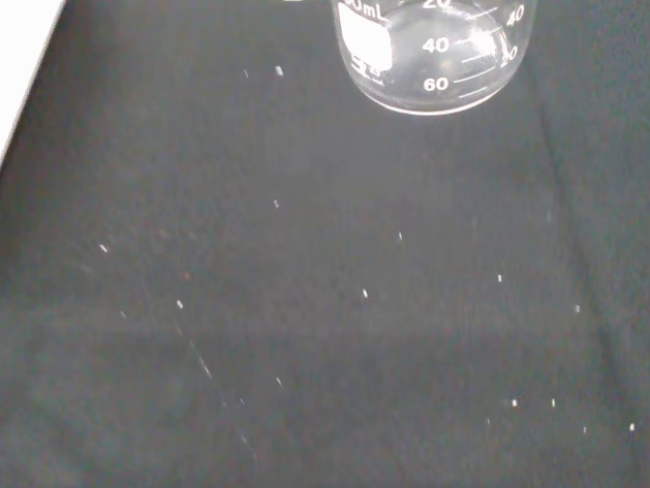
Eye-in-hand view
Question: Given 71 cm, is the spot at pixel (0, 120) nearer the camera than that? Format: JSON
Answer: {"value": true}

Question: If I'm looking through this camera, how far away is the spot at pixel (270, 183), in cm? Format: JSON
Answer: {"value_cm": 29.6}

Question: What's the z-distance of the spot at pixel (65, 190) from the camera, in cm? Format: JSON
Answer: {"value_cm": 29.5}

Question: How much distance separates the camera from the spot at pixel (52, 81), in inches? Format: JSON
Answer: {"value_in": 13.1}

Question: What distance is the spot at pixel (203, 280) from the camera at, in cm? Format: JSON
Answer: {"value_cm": 27.0}

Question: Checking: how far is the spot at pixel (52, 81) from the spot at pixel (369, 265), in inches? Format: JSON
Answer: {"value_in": 7.7}

